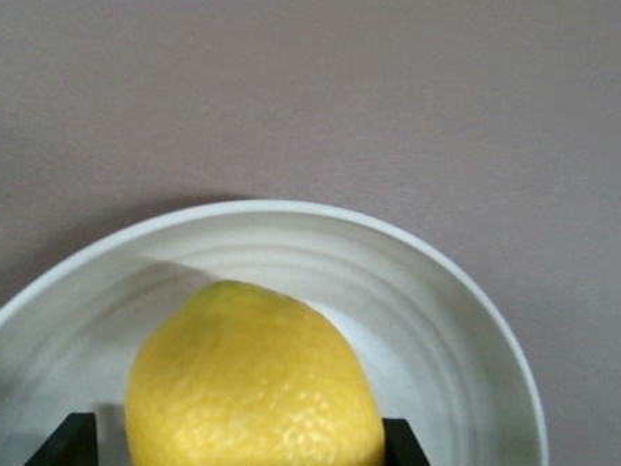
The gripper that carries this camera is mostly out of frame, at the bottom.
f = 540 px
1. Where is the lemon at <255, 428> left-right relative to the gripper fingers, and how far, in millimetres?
7 millimeters to the right.
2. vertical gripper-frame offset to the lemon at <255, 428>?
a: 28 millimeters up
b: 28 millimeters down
a
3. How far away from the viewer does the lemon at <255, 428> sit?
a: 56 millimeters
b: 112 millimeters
b
